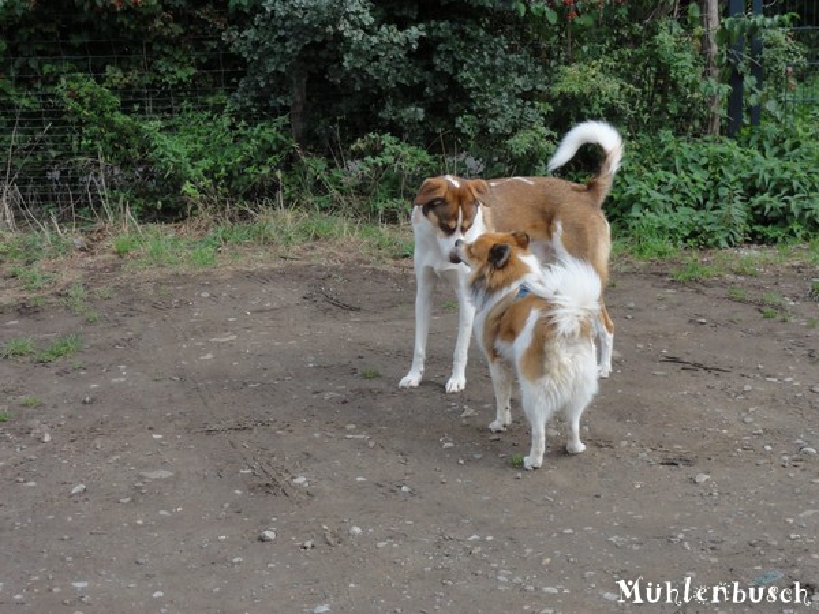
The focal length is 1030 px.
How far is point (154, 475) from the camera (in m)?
5.031
